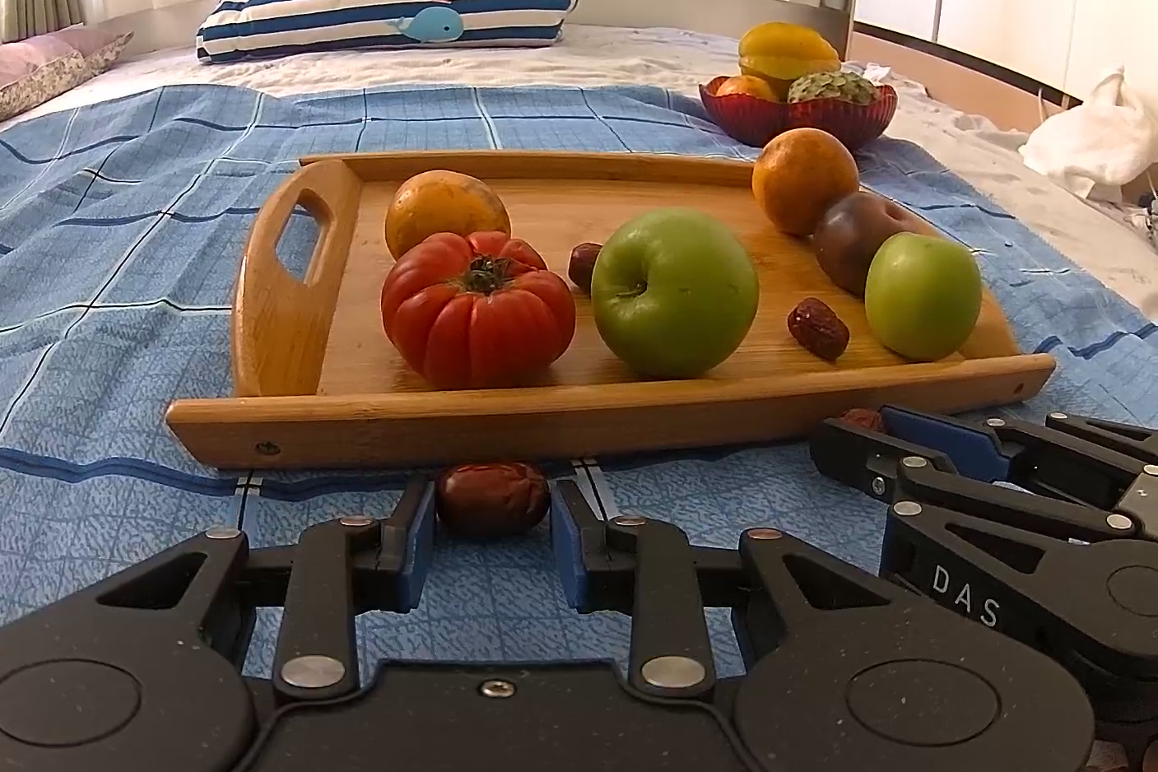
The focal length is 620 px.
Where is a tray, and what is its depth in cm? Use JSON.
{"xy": [286, 337], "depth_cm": 21.3}
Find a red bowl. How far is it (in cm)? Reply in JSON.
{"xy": [753, 121], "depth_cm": 53.1}
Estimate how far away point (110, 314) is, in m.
0.24
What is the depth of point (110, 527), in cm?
15.1
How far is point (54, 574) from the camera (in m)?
0.14
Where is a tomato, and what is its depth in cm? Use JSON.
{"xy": [474, 311], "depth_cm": 19.0}
